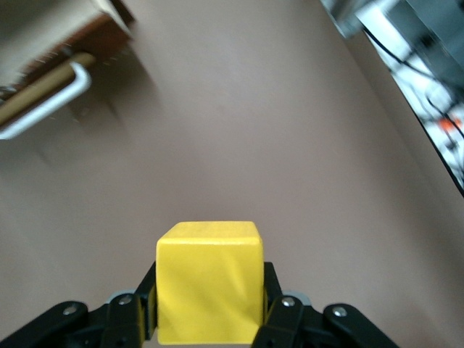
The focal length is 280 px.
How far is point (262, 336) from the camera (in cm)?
8.8
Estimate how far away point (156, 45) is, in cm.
53.3
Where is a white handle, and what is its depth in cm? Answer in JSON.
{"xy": [81, 83], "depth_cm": 39.4}
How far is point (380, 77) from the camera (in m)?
0.518
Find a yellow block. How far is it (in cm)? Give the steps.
Position in the image: (210, 262)
Edge pixels: (156, 283), (263, 283)
Apparent size = 263 - 156 = 107 px
Actual size ≈ 4.8 cm
Distance = focal length × actual size / apparent size = 280 × 4.8 / 107 = 12.6 cm
